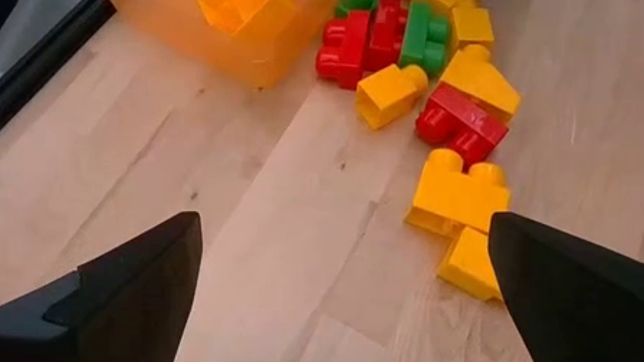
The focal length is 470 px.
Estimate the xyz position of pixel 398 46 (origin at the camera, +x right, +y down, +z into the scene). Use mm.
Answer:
(63, -111, 381)

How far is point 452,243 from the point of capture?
1.080 feet

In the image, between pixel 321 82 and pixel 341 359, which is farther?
pixel 321 82

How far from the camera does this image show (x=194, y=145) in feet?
1.198

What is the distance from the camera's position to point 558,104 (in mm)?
396

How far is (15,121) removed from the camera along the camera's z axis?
36.9 centimetres

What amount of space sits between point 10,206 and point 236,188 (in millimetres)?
170

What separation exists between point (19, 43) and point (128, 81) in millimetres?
1225

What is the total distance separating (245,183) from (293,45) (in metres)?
0.123

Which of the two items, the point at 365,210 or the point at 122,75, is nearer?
the point at 365,210

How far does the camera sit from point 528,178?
1.201ft

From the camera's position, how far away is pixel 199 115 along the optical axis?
0.377 metres

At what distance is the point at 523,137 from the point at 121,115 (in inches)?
12.94

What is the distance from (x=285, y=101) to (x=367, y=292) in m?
0.167

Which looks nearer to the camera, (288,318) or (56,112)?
(288,318)

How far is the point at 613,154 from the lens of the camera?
0.379 meters

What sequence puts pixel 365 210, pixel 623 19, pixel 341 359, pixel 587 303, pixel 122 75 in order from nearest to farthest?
pixel 587 303
pixel 341 359
pixel 365 210
pixel 122 75
pixel 623 19

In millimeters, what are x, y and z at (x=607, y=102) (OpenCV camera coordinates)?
(241, -67, 399)

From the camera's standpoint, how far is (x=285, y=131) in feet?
1.225

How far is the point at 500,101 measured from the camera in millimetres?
358

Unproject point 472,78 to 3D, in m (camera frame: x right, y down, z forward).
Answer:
(0.117, -0.080, 0.365)

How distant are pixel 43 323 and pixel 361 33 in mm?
360

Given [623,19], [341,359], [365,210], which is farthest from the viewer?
[623,19]
